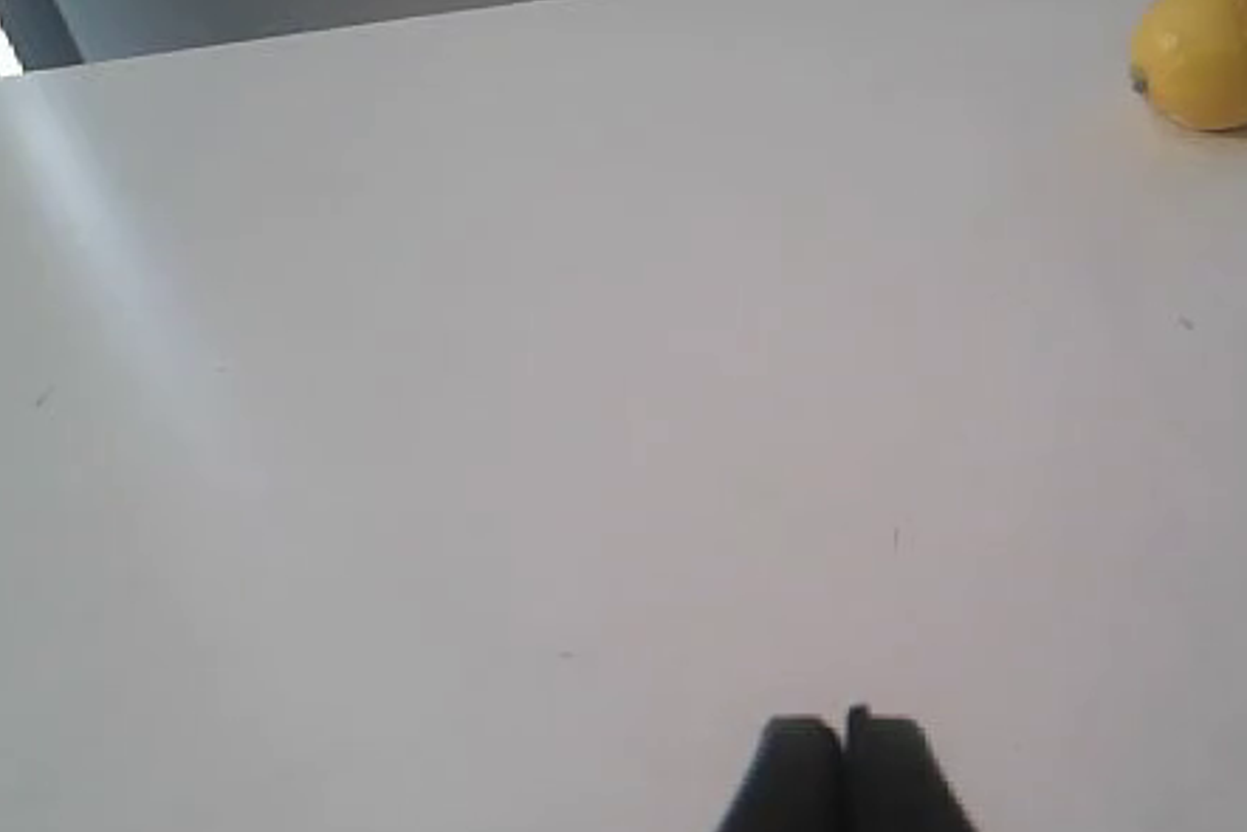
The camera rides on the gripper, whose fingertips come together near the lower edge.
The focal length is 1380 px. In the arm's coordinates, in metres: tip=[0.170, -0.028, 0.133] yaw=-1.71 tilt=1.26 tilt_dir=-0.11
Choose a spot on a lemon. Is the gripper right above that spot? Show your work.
Lemon: at (1228, 46)
Going straight down, the gripper lands: below the image
Error right in the image ≈ 0.124 m
Error up in the image ≈ 0.372 m
Image right, in the arm's axes = (cos(yaw), sin(yaw)) = (cos(-1.71), sin(-1.71)) = (-0.139, -0.990)
Image up, in the arm's axes = (-sin(yaw), cos(yaw)) = (0.990, -0.139)
Move = error right × image right + error up × image up = 0.124 × (-0.139, -0.990) + 0.372 × (0.990, -0.139) = (0.351, -0.174) m
New position = tip + move = (0.170, -0.028) + (0.351, -0.174) = (0.521, -0.202) m
Distance to move = √(0.351² + (-0.174)²) = 0.392 m
Lined up (within 0.02 m)? 0.392 ≥ 0.02, so no
